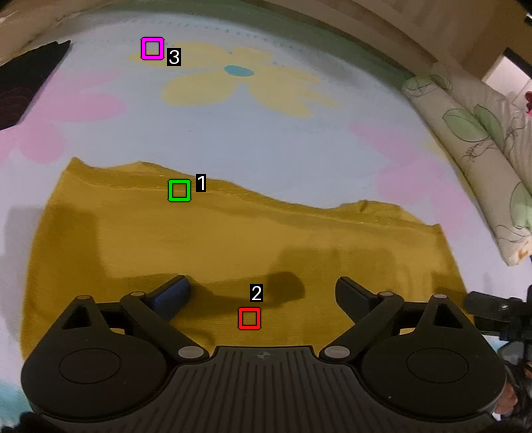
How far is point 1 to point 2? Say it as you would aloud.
one hundred ten millimetres

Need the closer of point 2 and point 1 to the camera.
point 2

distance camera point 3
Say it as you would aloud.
three hundred twelve millimetres

